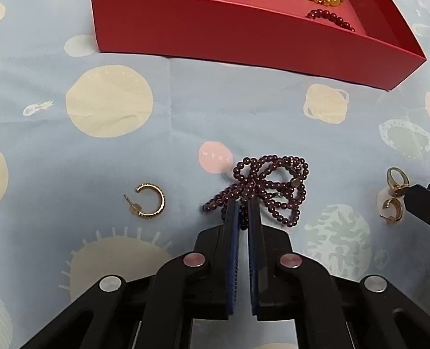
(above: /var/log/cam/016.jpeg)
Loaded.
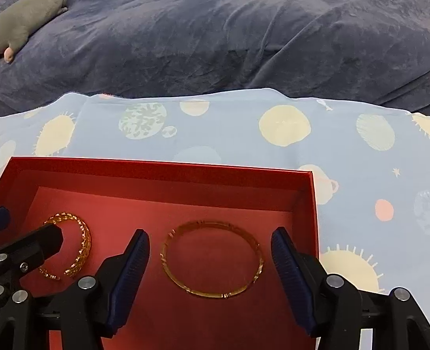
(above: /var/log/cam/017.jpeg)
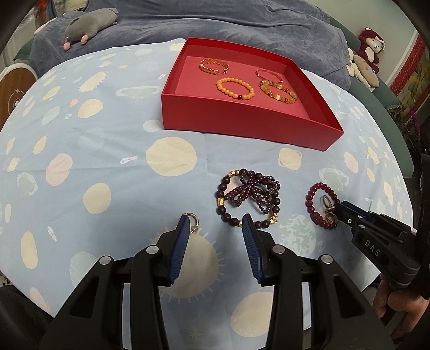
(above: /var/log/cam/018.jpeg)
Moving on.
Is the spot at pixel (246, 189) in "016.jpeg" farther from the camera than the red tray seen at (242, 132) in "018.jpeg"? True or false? false
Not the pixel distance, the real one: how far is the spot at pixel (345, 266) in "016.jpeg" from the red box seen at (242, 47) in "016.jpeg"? 14.9 cm
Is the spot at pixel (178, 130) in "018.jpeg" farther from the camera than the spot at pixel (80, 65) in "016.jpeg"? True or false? true
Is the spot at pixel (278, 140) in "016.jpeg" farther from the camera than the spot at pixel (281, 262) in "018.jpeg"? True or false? true
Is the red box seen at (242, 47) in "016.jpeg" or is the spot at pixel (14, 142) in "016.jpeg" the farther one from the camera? the red box seen at (242, 47) in "016.jpeg"
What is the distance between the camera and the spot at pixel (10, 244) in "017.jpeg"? 8.9 cm
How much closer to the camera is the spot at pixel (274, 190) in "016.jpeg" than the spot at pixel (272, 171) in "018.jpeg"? 3.6 cm
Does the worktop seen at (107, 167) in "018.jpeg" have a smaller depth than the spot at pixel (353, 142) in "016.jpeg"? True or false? true
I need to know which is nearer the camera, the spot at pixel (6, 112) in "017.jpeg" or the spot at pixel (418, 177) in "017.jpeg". the spot at pixel (418, 177) in "017.jpeg"
